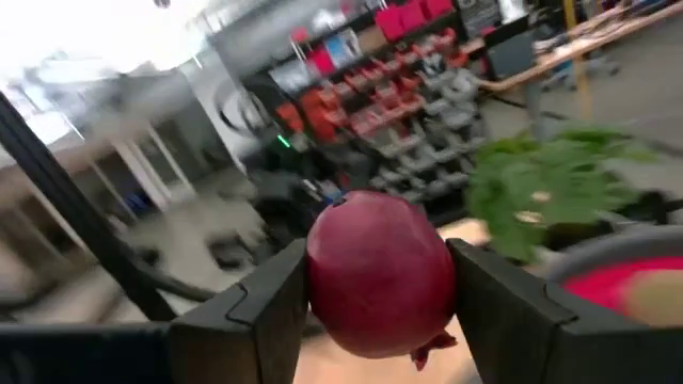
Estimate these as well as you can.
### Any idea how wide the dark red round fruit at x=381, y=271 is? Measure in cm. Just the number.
4.0

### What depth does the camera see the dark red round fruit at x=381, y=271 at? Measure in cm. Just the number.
8.6

